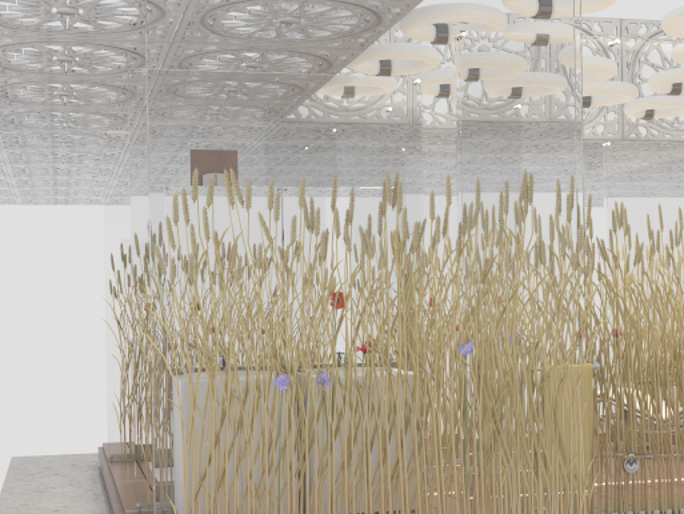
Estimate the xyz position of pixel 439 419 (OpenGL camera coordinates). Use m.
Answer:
(0.39, -0.66, -4.77)

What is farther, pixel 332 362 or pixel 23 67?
pixel 23 67

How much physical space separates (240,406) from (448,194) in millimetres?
1200

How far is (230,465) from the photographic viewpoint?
15.0ft

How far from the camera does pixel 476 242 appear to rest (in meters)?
4.84

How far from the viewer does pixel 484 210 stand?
191 inches

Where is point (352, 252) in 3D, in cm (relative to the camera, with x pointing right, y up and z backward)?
(4, 2, -471)

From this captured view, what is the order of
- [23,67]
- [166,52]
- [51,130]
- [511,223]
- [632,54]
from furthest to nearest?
[51,130] → [23,67] → [632,54] → [511,223] → [166,52]

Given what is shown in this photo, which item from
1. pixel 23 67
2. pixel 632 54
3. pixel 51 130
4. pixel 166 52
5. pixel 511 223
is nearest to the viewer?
pixel 166 52

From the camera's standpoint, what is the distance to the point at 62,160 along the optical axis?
12685 millimetres

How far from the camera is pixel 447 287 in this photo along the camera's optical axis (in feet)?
15.7

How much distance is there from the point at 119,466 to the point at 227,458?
184 inches

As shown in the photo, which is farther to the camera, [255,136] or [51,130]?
[51,130]

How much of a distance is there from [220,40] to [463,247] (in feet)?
4.16

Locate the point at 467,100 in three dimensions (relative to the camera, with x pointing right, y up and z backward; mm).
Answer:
(512, 636, -4858)

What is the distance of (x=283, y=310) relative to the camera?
4.64 meters

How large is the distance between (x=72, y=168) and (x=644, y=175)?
846cm

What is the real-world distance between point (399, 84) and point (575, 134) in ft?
2.57

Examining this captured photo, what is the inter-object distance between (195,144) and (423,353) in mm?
1225

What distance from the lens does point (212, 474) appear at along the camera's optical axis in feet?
14.9

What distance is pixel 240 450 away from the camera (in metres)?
4.57

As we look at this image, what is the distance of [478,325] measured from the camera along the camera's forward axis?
482 centimetres
